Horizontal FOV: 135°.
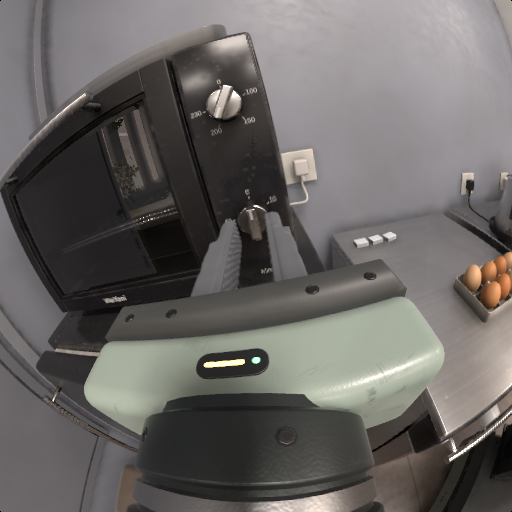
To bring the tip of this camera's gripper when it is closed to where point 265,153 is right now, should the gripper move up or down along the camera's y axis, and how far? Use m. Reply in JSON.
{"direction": "up", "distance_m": 0.071}

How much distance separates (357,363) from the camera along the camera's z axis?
4.1cm

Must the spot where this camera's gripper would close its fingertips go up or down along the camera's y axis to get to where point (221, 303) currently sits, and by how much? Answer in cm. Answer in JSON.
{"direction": "down", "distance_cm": 3.9}

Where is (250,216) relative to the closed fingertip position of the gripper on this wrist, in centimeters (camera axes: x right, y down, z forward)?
(-0.2, -1.2, 0.3)

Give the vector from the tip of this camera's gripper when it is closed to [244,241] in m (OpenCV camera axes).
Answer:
(-0.009, 0.007, 0.044)

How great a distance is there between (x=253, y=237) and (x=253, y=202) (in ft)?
0.109

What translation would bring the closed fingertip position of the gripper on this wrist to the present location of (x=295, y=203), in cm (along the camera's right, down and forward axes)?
(10.2, -11.0, 34.9)

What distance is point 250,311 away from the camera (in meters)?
0.067

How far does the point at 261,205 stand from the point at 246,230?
0.028 meters

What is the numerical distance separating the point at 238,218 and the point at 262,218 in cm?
2.2

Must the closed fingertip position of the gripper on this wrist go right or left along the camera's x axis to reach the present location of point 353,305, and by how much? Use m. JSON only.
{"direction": "right", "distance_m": 0.032}

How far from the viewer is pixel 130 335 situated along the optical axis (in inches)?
2.62

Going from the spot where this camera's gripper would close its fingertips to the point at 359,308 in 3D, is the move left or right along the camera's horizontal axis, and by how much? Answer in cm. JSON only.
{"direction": "right", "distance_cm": 3.2}

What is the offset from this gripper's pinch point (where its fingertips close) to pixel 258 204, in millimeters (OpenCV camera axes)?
(5, -25, 14)

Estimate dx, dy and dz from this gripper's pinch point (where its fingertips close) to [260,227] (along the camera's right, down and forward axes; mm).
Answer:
(7, -5, 22)

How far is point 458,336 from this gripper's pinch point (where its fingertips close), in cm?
37.0

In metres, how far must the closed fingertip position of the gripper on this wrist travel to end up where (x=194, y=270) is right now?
0.103

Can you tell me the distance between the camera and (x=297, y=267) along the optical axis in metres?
0.100

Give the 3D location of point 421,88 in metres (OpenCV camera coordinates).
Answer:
(0.494, -0.500, 0.375)

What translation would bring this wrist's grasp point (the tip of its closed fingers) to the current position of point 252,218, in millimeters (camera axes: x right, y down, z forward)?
(0, -10, 4)
